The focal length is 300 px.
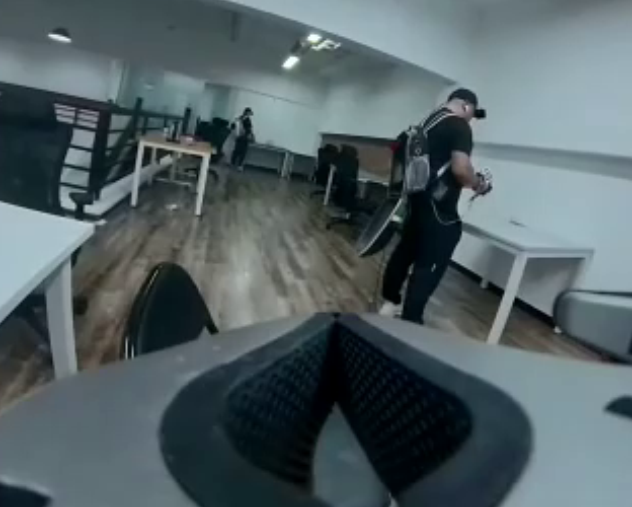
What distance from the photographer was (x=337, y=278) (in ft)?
8.85

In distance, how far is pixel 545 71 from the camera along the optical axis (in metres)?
2.09

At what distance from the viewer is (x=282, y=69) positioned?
16.070ft

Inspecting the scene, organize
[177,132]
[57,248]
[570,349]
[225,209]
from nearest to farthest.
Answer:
1. [57,248]
2. [570,349]
3. [177,132]
4. [225,209]

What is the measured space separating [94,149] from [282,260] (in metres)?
2.00

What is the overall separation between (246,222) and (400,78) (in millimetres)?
3408

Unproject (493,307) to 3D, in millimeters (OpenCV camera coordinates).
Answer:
(1601, 562, 2662)

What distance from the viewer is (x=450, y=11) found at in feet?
8.43

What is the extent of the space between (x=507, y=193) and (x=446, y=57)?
1677 millimetres

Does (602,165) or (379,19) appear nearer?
(602,165)

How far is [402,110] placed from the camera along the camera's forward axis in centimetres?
433.7

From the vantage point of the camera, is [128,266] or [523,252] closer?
[523,252]

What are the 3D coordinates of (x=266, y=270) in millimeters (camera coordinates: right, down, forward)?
(-400, 146, 2544)

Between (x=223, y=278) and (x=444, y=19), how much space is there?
11.492 feet

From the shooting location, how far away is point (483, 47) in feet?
8.81

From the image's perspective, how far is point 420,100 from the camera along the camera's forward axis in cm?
391.3

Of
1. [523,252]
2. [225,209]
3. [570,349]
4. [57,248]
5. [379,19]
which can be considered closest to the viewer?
[57,248]

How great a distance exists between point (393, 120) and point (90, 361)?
15.817 ft

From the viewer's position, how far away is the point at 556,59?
1.97 meters

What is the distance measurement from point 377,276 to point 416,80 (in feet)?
10.28

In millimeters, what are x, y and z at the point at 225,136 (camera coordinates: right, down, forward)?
(-1665, -2034, 5155)

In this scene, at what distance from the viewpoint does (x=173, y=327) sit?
538 mm
